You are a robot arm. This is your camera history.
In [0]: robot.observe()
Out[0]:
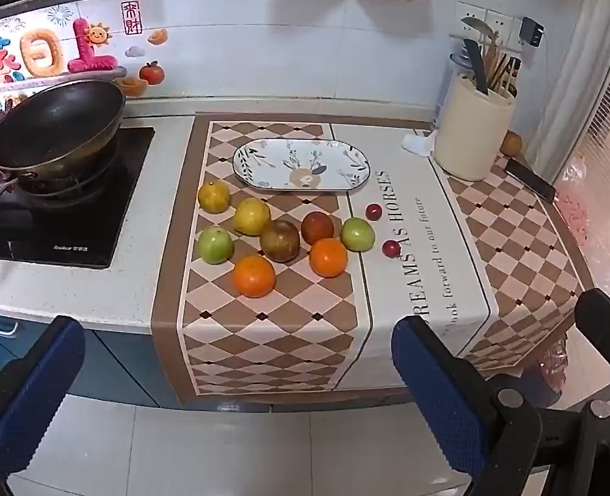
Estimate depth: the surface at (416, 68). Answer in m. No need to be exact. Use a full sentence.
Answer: Measured from the camera, the surface at (416, 68) is 0.82 m away.
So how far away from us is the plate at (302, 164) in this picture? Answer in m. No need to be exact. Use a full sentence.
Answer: In this image, the depth of the plate at (302, 164) is roughly 0.76 m.
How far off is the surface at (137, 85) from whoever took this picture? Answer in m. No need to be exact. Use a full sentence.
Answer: The surface at (137, 85) has a depth from the camera of 0.77 m.
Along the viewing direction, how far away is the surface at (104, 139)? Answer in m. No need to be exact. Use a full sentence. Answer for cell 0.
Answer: The surface at (104, 139) lies at roughly 0.56 m from the camera.
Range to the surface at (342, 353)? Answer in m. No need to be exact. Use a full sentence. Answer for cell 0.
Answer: The surface at (342, 353) appears at a camera distance of 0.61 m.
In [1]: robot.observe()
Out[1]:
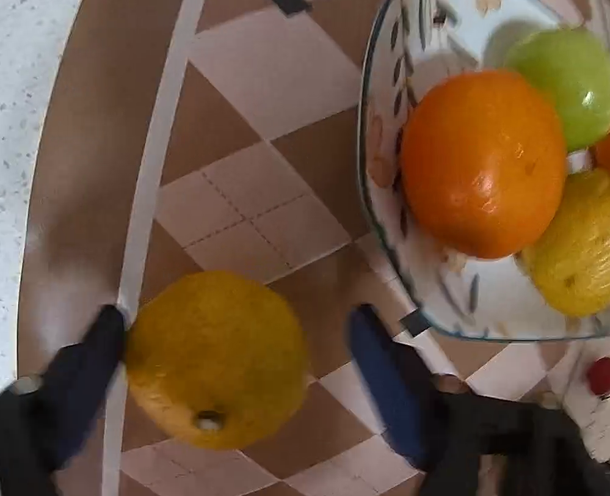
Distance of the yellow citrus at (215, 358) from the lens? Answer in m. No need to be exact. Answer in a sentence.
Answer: The camera's distance to the yellow citrus at (215, 358) comes out to 0.09 m.
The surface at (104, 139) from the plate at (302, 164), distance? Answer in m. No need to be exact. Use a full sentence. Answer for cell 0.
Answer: Going straight from the surface at (104, 139) to the plate at (302, 164) covers 0.40 m.
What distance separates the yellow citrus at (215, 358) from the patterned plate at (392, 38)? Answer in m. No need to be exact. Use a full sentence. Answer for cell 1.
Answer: Going straight from the yellow citrus at (215, 358) to the patterned plate at (392, 38) covers 0.12 m.
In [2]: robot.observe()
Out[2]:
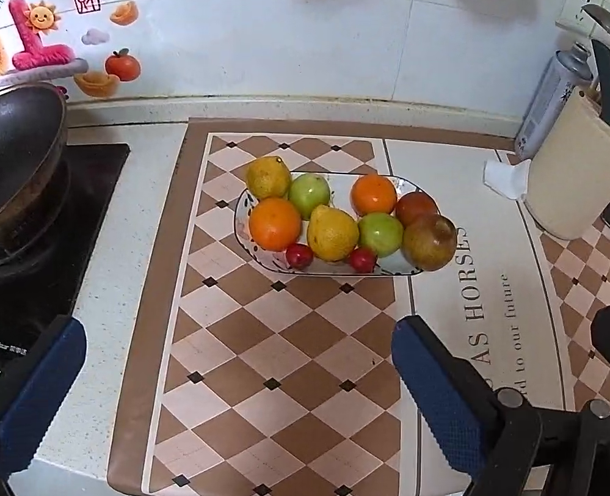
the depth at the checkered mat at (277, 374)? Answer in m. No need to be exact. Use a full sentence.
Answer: Measured from the camera, the checkered mat at (277, 374) is 0.40 m away.
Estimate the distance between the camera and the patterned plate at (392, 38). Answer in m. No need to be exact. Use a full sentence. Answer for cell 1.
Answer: The patterned plate at (392, 38) has a depth from the camera of 0.12 m.
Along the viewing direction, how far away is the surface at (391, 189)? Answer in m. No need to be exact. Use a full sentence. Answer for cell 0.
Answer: Looking through the camera, the surface at (391, 189) is about 0.75 m away.
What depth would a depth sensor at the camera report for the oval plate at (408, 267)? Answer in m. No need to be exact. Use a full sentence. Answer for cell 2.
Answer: The camera is separated from the oval plate at (408, 267) by 0.45 m.
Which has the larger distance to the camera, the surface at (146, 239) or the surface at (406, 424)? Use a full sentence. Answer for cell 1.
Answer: Between the surface at (146, 239) and the surface at (406, 424), the object deeper in the scene is the surface at (146, 239).
